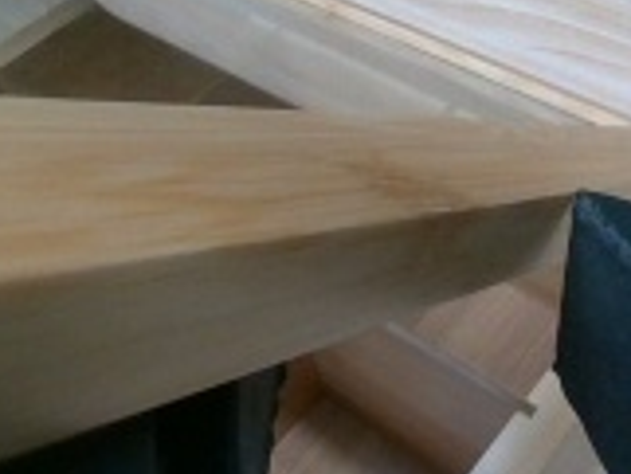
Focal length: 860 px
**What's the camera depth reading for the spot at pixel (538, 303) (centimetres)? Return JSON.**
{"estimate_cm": 28.3}

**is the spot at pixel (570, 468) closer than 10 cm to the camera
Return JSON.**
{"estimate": false}

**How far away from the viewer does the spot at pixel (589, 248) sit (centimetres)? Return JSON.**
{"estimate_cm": 9.3}

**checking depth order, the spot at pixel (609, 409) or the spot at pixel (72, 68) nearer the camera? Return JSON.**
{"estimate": "spot at pixel (609, 409)"}

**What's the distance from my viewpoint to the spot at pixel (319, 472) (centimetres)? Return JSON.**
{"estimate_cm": 25.6}

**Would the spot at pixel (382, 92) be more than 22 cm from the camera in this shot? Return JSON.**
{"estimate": true}

